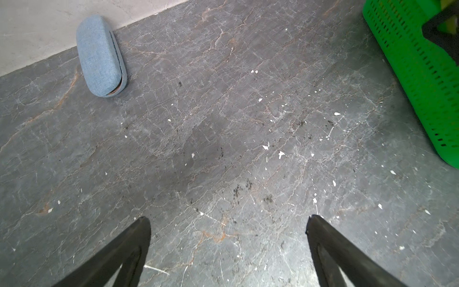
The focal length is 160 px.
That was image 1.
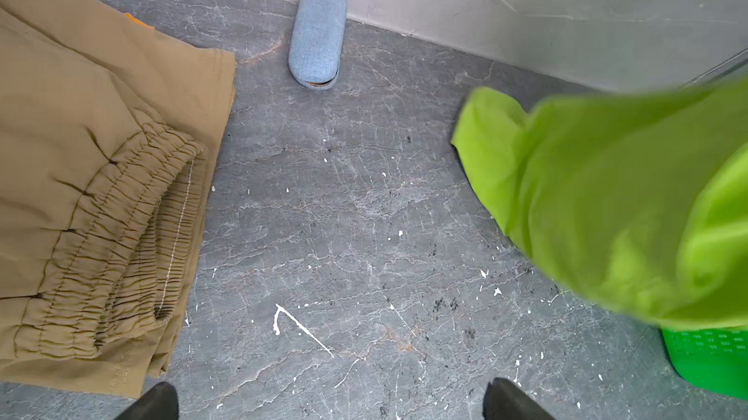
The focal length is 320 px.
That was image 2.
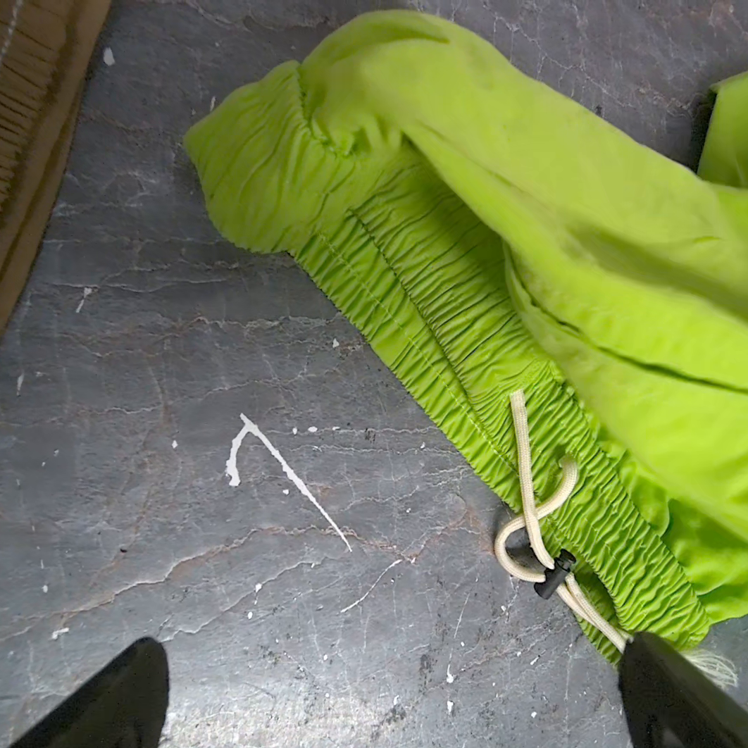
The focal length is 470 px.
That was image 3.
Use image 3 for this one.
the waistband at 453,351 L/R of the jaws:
right
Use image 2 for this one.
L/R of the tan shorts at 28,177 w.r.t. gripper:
left
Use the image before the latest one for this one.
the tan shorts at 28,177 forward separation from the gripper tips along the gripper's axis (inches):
5.1
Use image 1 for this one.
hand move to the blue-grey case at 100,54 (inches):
8.2 left, then 3.2 up, then 9.2 forward
